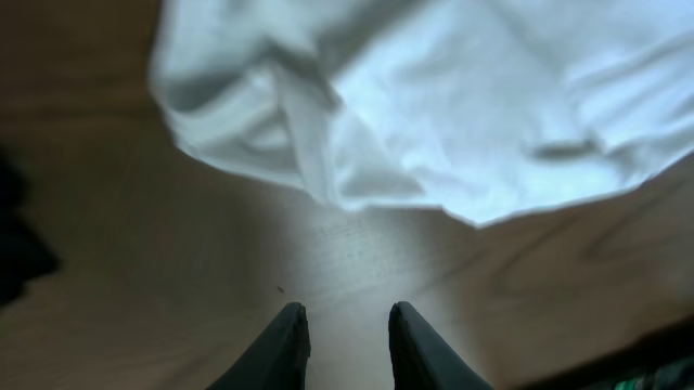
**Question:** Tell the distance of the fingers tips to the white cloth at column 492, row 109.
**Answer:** about 197 millimetres

